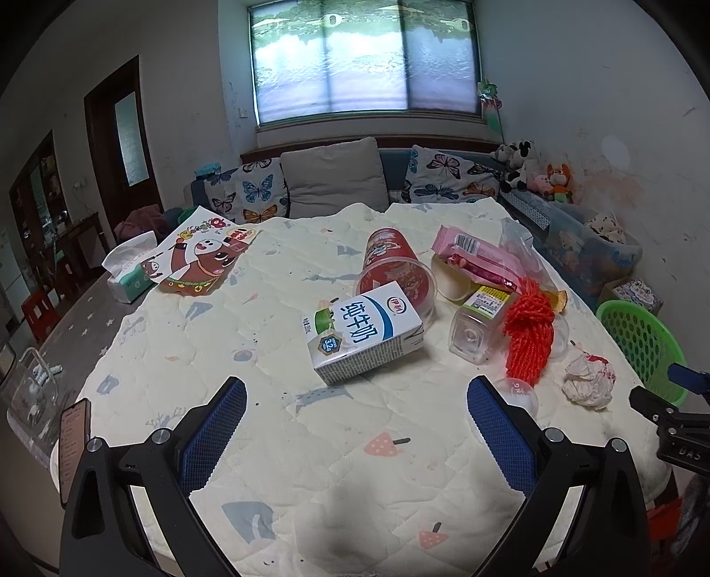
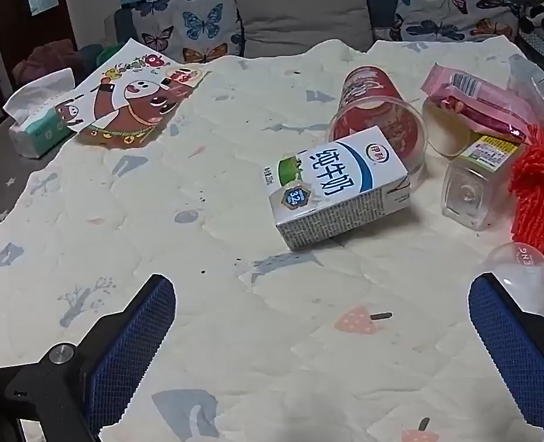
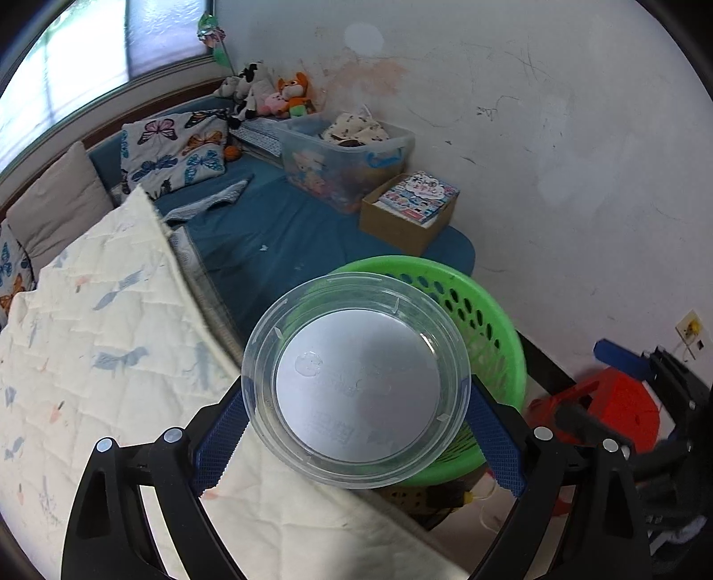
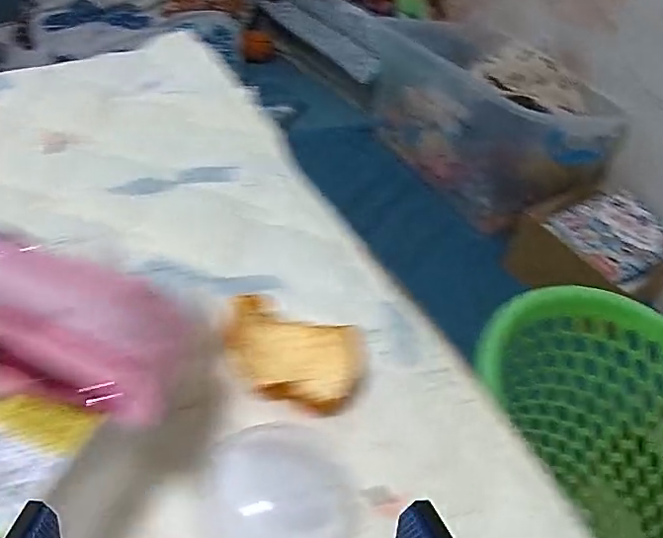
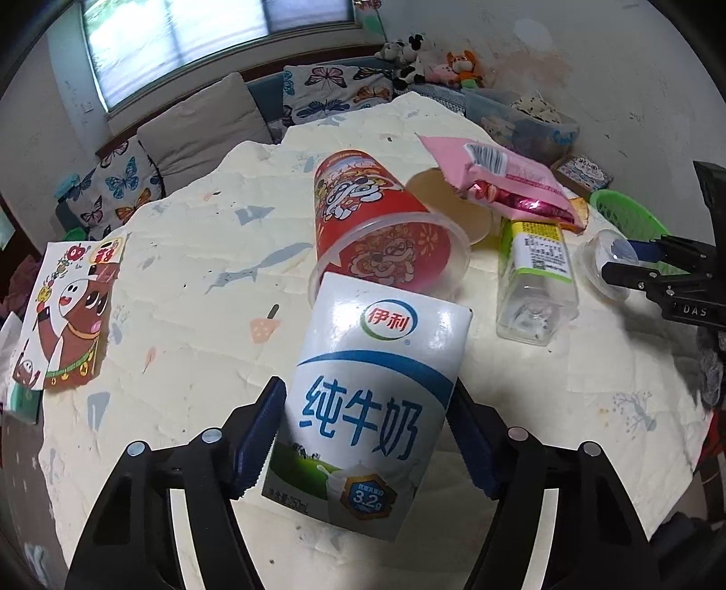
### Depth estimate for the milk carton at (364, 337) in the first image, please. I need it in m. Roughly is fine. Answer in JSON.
{"value_m": 0.25}

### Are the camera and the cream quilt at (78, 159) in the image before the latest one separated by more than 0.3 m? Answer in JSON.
{"value": true}

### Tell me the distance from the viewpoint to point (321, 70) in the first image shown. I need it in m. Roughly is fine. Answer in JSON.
{"value_m": 1.74}

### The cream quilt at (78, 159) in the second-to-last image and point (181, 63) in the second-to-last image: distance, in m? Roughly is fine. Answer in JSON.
{"value_m": 0.17}

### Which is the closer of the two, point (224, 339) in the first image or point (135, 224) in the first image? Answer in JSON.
{"value": "point (224, 339) in the first image"}

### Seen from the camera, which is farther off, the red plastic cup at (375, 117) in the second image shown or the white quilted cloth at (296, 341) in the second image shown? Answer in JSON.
{"value": "red plastic cup"}

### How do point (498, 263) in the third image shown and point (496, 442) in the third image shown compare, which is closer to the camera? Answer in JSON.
{"value": "point (496, 442) in the third image shown"}

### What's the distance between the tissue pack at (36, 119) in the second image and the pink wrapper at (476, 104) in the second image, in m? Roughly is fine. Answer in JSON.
{"value_m": 0.62}

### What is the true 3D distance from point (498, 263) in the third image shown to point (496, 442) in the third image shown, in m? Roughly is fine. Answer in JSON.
{"value_m": 0.88}

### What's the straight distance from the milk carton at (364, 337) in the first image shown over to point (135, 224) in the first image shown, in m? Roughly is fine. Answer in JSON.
{"value_m": 1.70}

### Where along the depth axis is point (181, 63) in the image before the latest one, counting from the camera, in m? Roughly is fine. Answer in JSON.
{"value_m": 0.54}

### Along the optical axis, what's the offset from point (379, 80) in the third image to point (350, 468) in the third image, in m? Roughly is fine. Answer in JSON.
{"value_m": -0.63}

